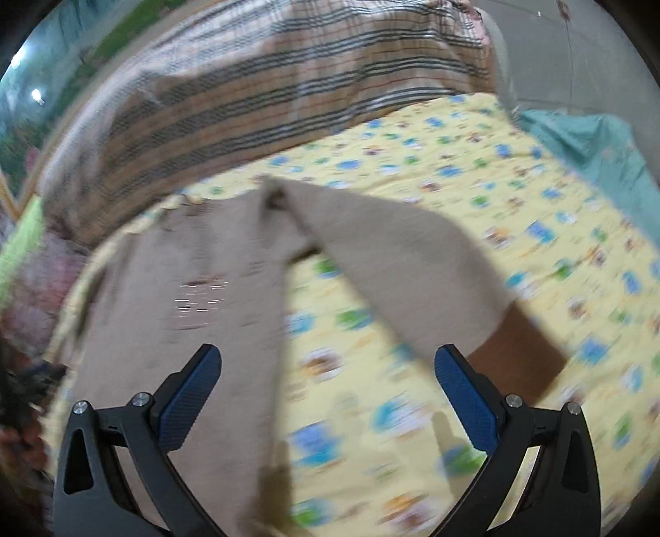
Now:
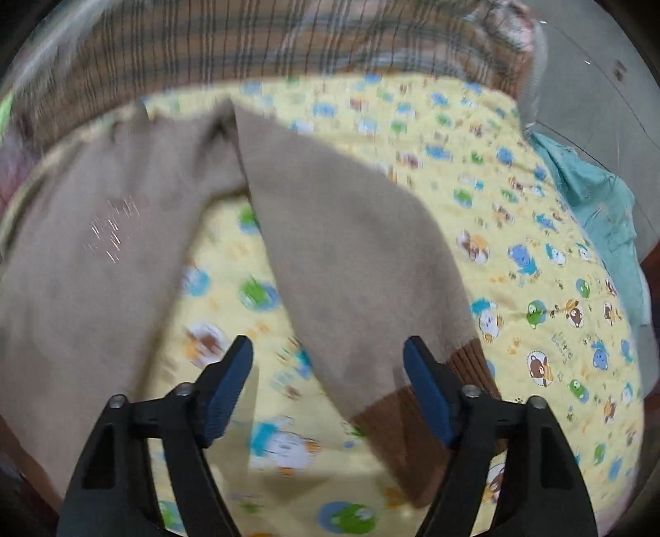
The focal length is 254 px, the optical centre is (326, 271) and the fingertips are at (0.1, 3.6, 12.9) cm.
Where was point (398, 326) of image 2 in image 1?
[460, 310]
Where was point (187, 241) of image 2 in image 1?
[279, 296]
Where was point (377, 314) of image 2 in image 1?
[443, 307]
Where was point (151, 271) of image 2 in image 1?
[255, 325]
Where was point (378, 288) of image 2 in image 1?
[438, 289]
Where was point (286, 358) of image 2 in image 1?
[388, 355]
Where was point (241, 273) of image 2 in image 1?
[334, 307]
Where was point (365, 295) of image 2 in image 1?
[431, 296]
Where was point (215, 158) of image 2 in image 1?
[276, 226]
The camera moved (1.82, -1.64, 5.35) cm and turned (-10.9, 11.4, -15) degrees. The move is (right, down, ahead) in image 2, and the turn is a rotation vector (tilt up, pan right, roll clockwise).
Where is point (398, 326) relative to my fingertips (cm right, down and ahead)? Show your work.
In image 1: (460, 310)
Lens distortion: too large to triangulate
Depth ~ 14.2 cm
Right of the camera ~ 4.2 cm
Down from the camera ~ 3.2 cm
Offset = (right, down, depth) - fingertips = (4.2, 3.2, 14.2) - (0.1, 3.6, 12.9) = (4.1, -0.4, 1.3) cm
Would closing now pinch that exact spot? maybe
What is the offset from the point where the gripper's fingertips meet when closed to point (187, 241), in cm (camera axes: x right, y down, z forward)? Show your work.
In image 1: (279, 296)
Lens distortion: too large to triangulate
Depth ~ 18.1 cm
Right of the camera ~ -11.2 cm
Down from the camera ~ -2.4 cm
Offset = (right, down, depth) - fingertips = (-11.2, -2.4, 18.1) - (0.1, 3.6, 12.9) = (-11.3, -6.0, 5.2) cm
Would closing now pinch that exact spot? no
